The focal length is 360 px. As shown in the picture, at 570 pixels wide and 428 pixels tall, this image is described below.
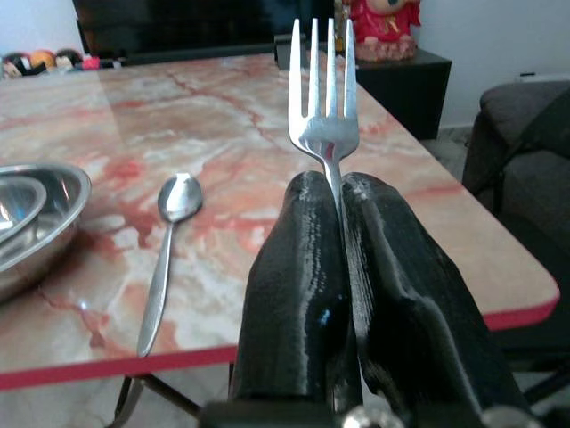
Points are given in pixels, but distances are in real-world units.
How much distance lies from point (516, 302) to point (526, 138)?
2.608ft

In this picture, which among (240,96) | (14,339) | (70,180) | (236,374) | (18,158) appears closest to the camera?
(236,374)

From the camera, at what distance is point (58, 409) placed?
2.926 feet

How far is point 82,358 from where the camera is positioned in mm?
193

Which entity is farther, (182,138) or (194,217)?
(182,138)

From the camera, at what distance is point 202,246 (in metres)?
0.273

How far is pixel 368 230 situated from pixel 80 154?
472 millimetres

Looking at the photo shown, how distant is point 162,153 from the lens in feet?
1.436

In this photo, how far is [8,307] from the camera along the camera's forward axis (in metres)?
0.231

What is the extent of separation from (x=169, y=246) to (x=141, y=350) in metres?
0.090

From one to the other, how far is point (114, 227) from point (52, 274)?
0.207ft

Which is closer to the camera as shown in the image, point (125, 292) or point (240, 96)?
point (125, 292)

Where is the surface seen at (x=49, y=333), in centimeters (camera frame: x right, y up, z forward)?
(-13.9, -7.3, 21.0)

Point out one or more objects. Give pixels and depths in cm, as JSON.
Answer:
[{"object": "silver fork", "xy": [326, 134], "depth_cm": 11.5}]

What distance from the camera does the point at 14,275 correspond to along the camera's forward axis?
0.216 metres

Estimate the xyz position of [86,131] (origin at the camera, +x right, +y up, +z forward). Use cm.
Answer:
(-29.2, 11.6, 52.6)

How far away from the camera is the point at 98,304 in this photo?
0.229m

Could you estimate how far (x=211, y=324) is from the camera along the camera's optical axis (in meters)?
0.207
